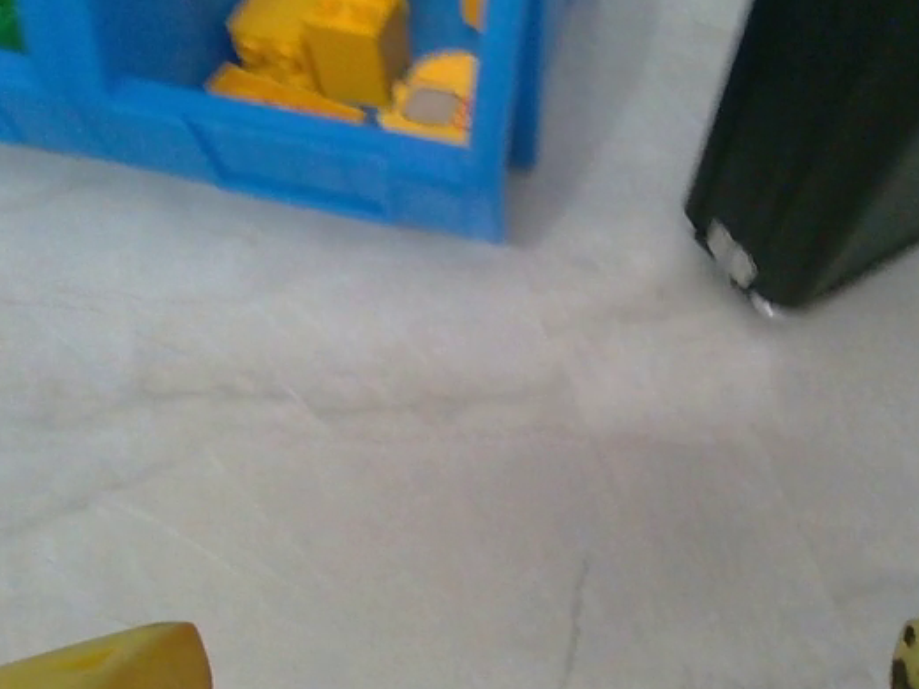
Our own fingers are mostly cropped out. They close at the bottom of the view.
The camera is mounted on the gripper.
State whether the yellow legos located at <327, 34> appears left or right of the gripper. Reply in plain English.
Confirmed: left.

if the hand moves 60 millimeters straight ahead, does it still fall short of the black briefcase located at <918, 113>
yep

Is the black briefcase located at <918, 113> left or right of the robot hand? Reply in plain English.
Right.

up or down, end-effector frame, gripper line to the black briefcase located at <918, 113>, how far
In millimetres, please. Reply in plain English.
I'd say 60 millimeters up.

